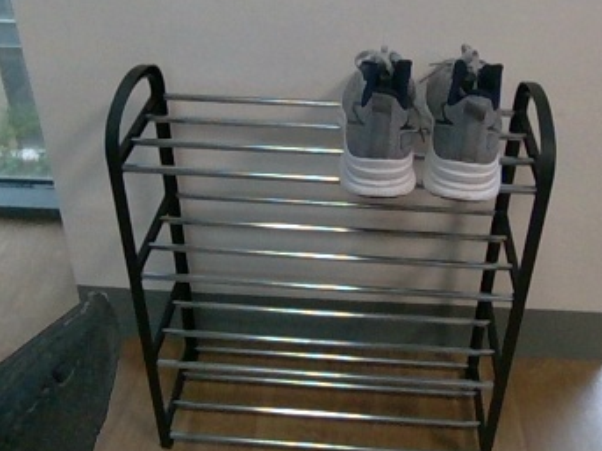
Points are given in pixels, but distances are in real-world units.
Going straight from pixel 413,406 to pixel 595,427 covers 27.0 cm.
Pixel 534,21 sits 75.9 cm from the camera.
From where the picture was taken, pixel 408,183 is about 71.8 cm away.
